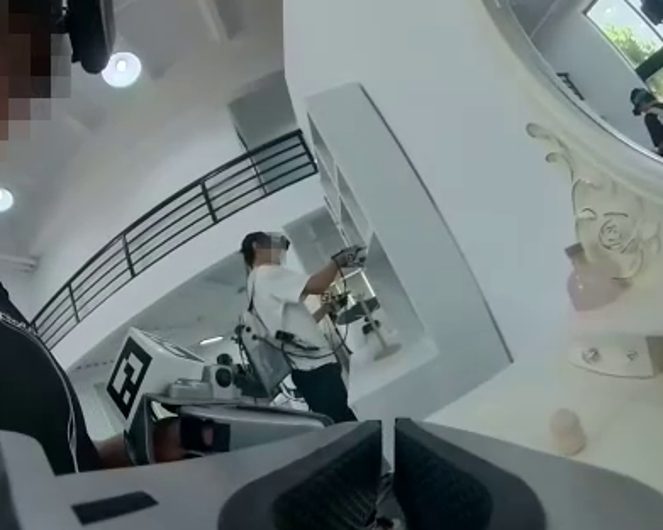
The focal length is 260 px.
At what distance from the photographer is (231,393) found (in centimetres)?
21.5

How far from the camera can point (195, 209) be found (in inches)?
134.90

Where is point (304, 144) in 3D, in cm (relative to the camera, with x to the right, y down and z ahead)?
(-39.9, -162.8, 341.3)

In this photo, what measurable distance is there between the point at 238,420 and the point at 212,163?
163.40 inches

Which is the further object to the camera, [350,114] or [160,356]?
[350,114]

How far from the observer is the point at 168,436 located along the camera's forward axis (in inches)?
5.84

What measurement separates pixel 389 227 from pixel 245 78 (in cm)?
422.5

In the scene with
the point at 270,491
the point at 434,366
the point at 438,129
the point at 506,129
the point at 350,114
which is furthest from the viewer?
the point at 350,114

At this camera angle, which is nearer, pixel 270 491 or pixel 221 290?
pixel 270 491

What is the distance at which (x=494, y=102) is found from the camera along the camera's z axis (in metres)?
0.39

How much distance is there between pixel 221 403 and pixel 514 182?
1.992ft

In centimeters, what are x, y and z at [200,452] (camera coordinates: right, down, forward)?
(-9.3, 12.1, 14.1)

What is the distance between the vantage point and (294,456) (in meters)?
0.07

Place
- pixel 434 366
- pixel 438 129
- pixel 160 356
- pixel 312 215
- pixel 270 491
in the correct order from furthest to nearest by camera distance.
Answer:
pixel 312 215 > pixel 434 366 > pixel 438 129 > pixel 160 356 > pixel 270 491

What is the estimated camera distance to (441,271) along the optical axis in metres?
0.83

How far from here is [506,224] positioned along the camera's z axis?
0.53 metres

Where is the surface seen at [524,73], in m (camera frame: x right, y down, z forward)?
(0.281, -0.314, 0.285)

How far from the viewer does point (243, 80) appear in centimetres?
362.6

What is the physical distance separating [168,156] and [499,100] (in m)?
4.58

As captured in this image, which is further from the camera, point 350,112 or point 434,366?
point 350,112

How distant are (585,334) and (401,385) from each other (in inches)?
25.04

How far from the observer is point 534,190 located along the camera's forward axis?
0.39 metres

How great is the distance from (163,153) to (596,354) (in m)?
4.98
